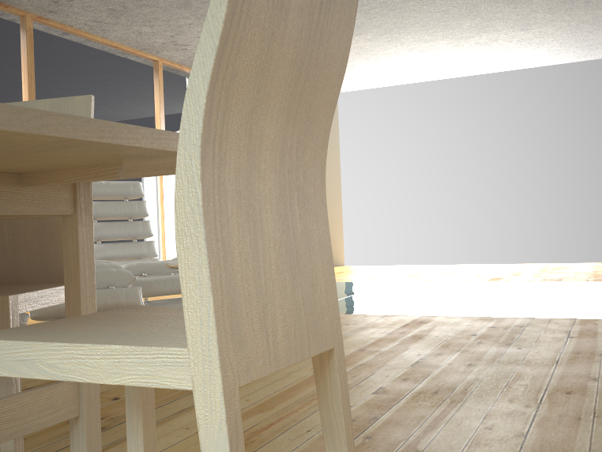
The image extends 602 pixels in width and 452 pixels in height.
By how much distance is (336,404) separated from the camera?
43.0 inches

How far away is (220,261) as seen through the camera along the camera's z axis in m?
0.83

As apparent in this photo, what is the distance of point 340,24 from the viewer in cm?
106

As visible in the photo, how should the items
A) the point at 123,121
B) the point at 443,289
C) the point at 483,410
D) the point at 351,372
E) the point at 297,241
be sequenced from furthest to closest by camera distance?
1. the point at 123,121
2. the point at 443,289
3. the point at 351,372
4. the point at 483,410
5. the point at 297,241

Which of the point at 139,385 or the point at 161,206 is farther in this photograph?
the point at 161,206

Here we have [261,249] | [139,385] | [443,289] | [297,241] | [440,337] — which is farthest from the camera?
[443,289]

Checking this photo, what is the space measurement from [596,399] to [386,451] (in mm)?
839

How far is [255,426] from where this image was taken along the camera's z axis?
2047mm

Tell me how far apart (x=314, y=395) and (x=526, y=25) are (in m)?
5.61

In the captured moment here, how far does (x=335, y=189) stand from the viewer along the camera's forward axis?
32.6ft

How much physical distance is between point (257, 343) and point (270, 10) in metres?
0.42

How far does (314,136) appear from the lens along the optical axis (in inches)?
42.4

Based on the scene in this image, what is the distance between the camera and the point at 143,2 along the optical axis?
18.5 ft

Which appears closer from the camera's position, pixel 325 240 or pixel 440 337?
pixel 325 240

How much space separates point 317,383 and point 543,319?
322cm

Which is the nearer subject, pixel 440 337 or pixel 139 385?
pixel 139 385

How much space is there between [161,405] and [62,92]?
4467 millimetres

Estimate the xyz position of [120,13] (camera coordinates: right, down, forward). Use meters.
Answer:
(-1.54, -1.80, 5.88)

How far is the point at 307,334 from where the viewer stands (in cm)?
101

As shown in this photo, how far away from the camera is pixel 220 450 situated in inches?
31.9

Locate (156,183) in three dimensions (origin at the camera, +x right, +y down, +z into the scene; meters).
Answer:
(-1.52, -0.45, 7.33)

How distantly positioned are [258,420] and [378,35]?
18.3 ft

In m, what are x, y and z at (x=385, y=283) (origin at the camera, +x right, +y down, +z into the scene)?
(0.82, 0.55, 6.80)
